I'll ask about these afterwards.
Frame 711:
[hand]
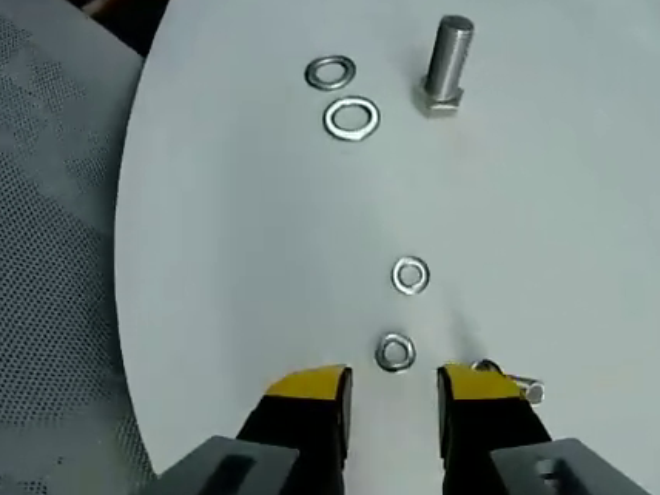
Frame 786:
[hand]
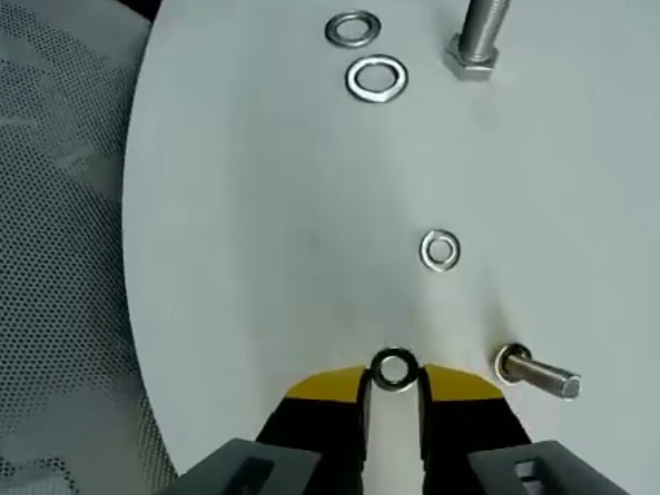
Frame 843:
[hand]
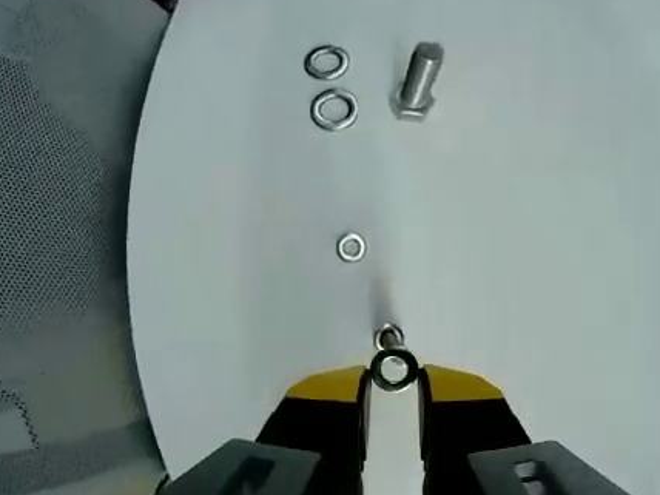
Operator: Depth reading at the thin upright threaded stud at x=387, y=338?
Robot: About 0.207 m
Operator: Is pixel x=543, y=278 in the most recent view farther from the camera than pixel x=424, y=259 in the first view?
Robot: Yes
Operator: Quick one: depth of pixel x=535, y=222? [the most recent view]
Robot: About 0.211 m
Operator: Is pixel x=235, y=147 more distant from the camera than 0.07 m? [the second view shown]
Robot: Yes
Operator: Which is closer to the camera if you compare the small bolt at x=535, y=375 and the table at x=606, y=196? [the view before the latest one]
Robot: The small bolt
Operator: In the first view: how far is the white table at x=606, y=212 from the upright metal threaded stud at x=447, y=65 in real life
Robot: About 0.143 m
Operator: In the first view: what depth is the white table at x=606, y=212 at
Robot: About 0.157 m
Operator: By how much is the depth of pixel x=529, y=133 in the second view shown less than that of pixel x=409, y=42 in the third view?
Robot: 0.085 m
